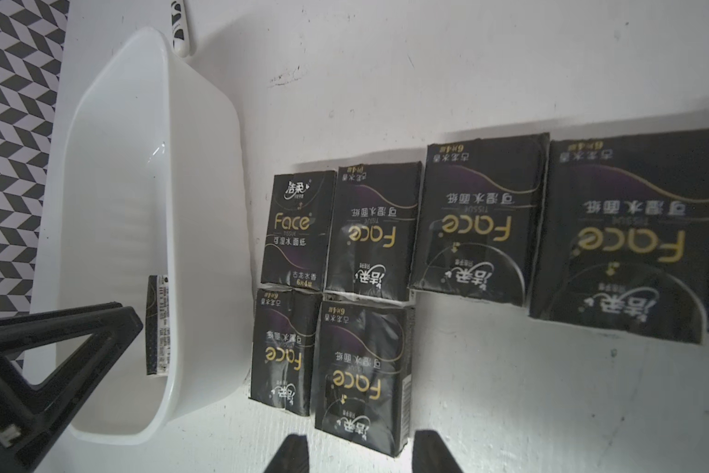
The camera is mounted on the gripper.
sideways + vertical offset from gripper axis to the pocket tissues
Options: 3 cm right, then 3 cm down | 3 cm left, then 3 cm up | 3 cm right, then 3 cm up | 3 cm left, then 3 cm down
3 cm left, then 3 cm up
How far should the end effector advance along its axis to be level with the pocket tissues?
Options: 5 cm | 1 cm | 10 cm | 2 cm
10 cm
